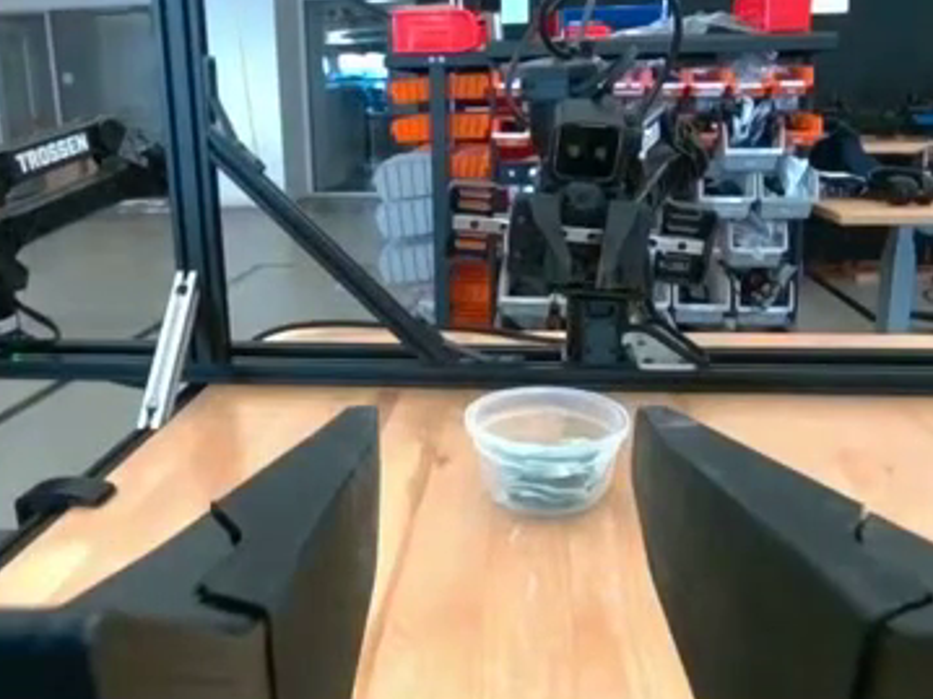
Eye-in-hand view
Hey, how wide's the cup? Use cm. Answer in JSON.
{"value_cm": 8.3}
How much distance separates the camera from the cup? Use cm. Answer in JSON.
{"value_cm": 49.8}
